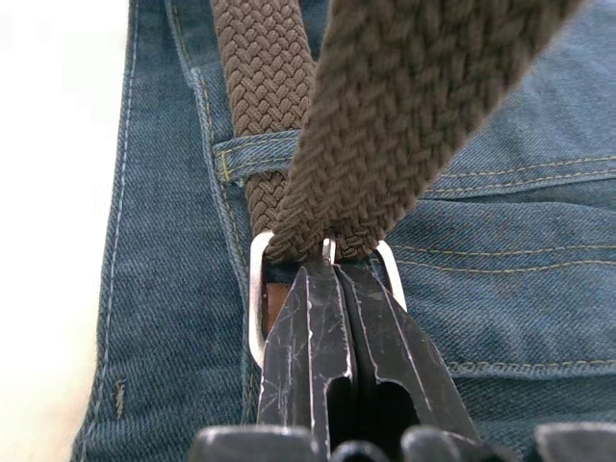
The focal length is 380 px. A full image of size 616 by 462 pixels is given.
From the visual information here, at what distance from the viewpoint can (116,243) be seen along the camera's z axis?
0.110 meters

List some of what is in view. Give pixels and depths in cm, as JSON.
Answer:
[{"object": "buckle", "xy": [257, 303], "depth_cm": 9.4}]

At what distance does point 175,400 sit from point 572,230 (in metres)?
0.130

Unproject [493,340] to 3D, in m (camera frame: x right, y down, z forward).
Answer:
(0.051, 0.030, 0.103)

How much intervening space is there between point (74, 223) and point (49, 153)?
29mm

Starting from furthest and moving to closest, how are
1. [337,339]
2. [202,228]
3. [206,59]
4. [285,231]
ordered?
[206,59]
[202,228]
[285,231]
[337,339]

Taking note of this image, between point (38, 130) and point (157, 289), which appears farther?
point (38, 130)

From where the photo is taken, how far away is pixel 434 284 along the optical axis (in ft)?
0.358

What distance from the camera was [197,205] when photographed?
0.379ft

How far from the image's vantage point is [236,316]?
10.1 centimetres

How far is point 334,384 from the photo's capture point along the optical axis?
0.057 m

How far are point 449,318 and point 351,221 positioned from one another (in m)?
0.044

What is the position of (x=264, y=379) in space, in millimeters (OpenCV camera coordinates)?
(-7, 24, 60)

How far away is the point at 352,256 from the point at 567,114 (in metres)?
0.115

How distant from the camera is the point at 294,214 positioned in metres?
0.083

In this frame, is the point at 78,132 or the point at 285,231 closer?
the point at 285,231

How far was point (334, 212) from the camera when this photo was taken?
8.0 centimetres

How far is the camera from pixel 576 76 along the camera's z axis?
15.6 centimetres
